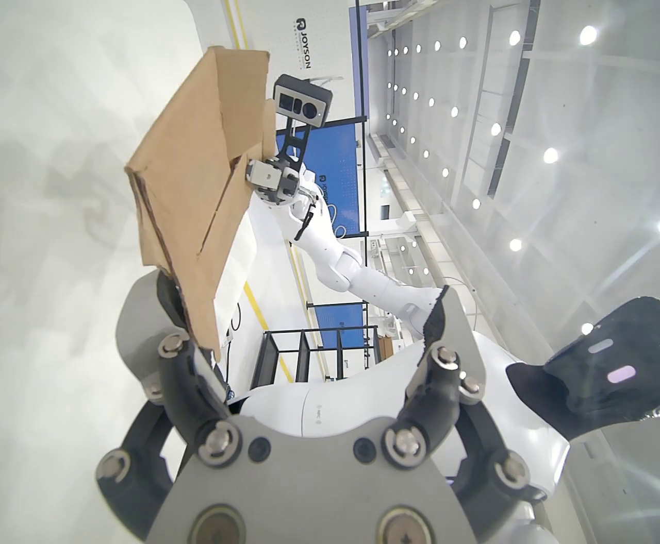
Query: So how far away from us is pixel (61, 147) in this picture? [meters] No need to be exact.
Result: ~0.2 metres
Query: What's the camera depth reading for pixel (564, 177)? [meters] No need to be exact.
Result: ~2.9 metres
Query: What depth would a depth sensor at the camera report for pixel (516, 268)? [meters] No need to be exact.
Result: ~3.7 metres
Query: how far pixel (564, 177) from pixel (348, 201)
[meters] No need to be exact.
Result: ~2.7 metres
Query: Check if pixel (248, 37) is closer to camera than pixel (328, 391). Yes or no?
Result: no
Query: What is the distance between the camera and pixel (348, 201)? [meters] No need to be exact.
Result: ~3.3 metres
